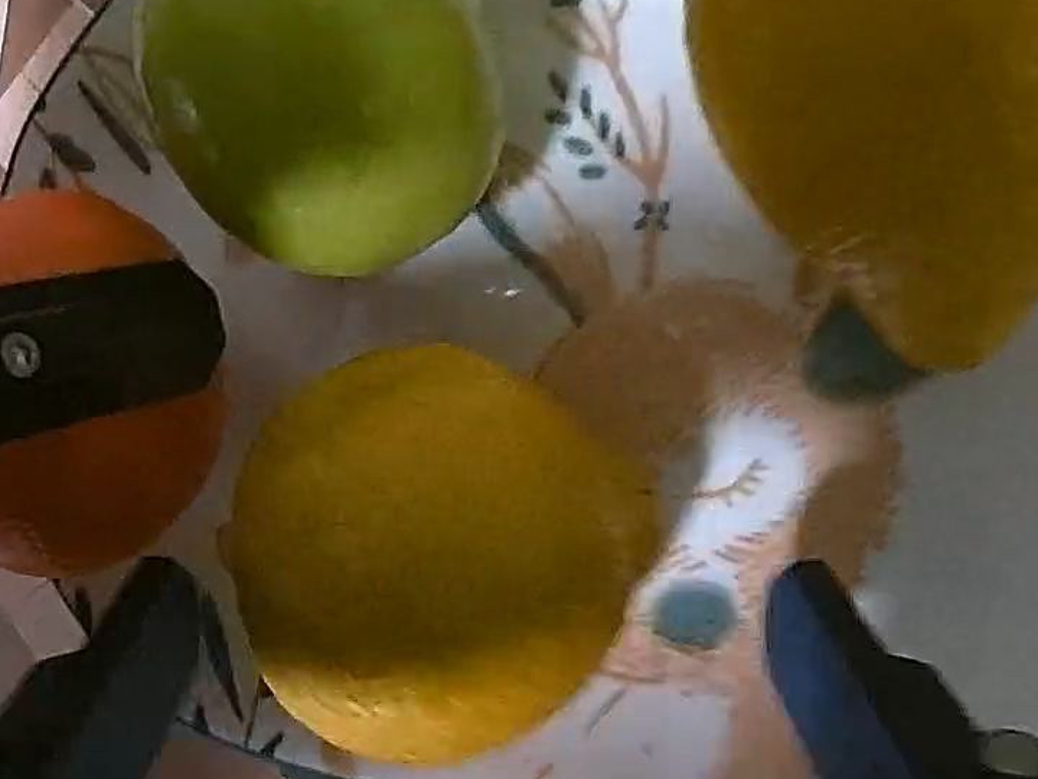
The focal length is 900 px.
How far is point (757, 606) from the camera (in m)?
0.130
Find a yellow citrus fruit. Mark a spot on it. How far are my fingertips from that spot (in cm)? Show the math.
Where the fingertips would meet: pixel (486, 581), depth ≈ 12.9 cm
Yellow citrus fruit: pixel (440, 550), depth ≈ 9.9 cm
Ahead = object depth − fingertip depth = 9.9 − 12.9 = -3.0 cm
Right of the fingertips ≈ -0.5 cm
Down from the fingertips ≈ -1.2 cm
Straight-line distance = √(ahead² + right² + down²) = √((-3.0)² + (-0.5)² + (-1.2)²) = 3.3 cm
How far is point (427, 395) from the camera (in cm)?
10.8
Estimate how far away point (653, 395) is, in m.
0.138
